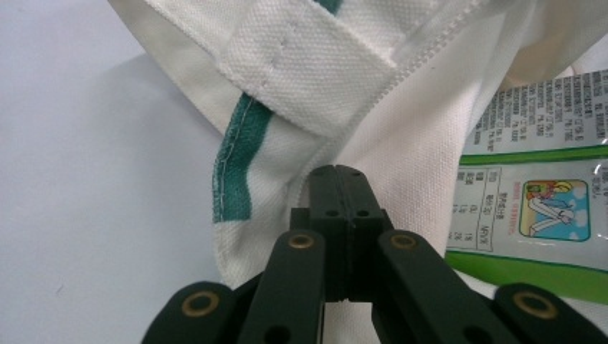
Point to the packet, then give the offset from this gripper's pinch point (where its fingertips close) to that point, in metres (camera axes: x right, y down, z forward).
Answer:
[529,208], offset (0.078, 0.007, 0.007)

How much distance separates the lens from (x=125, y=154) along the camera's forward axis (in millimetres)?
155

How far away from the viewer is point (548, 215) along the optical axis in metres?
0.116

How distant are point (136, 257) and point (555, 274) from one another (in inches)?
6.56

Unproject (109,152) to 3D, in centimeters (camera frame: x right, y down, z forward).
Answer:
(-9.7, -1.0, 15.4)

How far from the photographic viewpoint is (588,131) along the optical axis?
12.5 centimetres

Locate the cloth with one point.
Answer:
[400,144]

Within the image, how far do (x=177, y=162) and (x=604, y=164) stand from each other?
0.182m

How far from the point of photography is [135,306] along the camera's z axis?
0.134 m

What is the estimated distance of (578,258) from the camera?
10.4 cm

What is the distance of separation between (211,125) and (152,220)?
57 millimetres

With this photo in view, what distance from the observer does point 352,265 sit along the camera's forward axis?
77mm

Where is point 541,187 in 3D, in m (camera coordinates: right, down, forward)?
(0.094, 0.006, 0.122)

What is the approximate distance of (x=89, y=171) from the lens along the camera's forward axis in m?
0.149

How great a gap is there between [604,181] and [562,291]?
43 mm

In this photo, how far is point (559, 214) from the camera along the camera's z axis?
11.4cm

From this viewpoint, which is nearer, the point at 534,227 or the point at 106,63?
the point at 534,227

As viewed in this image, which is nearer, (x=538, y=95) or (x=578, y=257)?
(x=578, y=257)

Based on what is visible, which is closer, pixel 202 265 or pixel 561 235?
pixel 561 235
